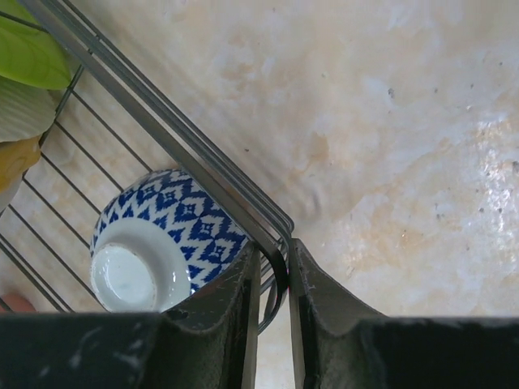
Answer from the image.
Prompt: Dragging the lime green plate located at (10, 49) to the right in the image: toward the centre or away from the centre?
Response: toward the centre

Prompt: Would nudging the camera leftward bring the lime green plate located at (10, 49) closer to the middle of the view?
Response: yes

